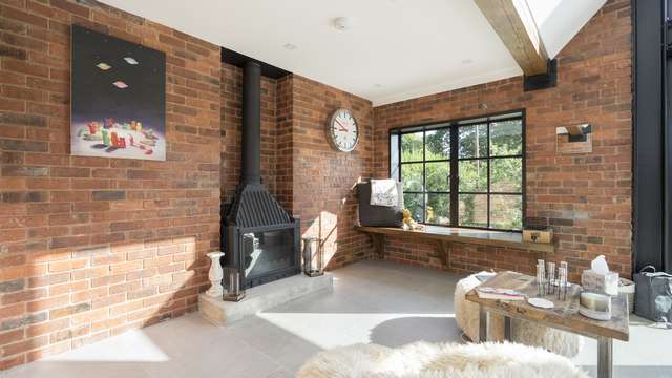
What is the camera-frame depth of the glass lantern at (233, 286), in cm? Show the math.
Edges: (233, 267), (234, 301)
True span across the line of sight ≈ 30.1 cm
Apparent span = √((234 − 233)² + (301 − 267)²) = 34 px
Focal length ≈ 310 px
Depth = focal length × true span / apparent span = 310 × 30.1 / 34 = 274.4 cm
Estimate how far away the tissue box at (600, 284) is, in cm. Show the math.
Edges: (581, 281), (619, 284)
True span across the line of sight ≈ 24.4 cm
Apparent span = √((619 − 581)² + (284 − 281)²) = 38 px
Depth = focal length × true span / apparent span = 310 × 24.4 / 38 = 199.1 cm
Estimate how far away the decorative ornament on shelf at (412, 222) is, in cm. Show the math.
Edges: (403, 209), (423, 229)
True span across the line of sight ≈ 38.0 cm
Apparent span = √((423 − 403)² + (229 − 209)²) = 28 px
Depth = focal length × true span / apparent span = 310 × 38.0 / 28 = 420.7 cm
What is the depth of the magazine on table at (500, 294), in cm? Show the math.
Edges: (476, 292), (524, 296)
True span across the line of sight ≈ 31.3 cm
Apparent span = √((524 − 476)² + (296 − 292)²) = 48 px
Depth = focal length × true span / apparent span = 310 × 31.3 / 48 = 202.1 cm
